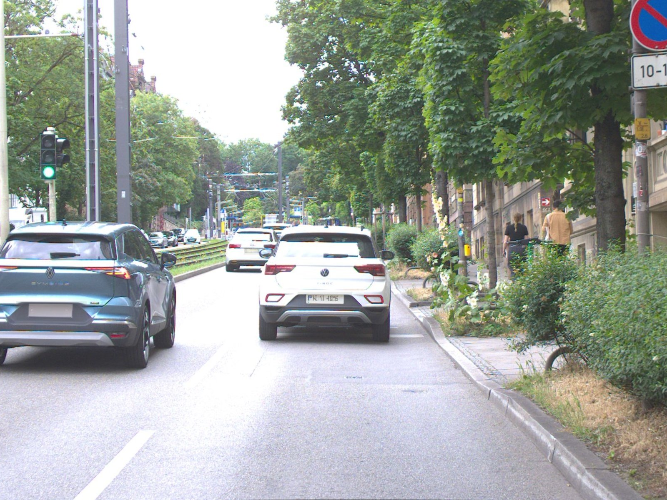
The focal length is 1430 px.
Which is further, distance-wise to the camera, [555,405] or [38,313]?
[38,313]

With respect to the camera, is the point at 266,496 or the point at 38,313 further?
the point at 38,313

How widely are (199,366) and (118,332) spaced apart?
1.93 meters

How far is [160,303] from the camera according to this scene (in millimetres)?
15870

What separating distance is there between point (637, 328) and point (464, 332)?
12.2m

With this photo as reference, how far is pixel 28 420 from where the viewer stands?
11246 millimetres

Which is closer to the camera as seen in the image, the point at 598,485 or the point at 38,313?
the point at 598,485

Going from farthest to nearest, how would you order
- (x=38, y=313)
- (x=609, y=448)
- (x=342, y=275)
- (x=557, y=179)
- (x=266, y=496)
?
1. (x=342, y=275)
2. (x=38, y=313)
3. (x=557, y=179)
4. (x=609, y=448)
5. (x=266, y=496)

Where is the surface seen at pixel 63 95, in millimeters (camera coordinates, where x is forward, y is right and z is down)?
(71842, -13527, -7724)

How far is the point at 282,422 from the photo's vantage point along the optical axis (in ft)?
37.3

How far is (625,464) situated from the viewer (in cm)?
830

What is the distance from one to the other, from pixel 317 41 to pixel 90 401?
1242 inches

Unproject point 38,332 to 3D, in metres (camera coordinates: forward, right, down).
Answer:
(13.96, -2.88, 0.80)

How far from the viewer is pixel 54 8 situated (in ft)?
234

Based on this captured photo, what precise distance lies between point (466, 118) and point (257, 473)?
12.0m

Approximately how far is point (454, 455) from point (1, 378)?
6439mm

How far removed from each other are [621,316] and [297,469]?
2465 millimetres

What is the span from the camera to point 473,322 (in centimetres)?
1978

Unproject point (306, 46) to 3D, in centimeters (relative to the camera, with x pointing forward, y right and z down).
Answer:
(4439, -83, -629)

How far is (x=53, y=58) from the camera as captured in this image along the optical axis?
230 ft

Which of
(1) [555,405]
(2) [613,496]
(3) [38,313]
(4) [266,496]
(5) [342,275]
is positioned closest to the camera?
(2) [613,496]

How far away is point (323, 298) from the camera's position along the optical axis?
18.1 meters

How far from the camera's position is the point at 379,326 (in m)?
18.5
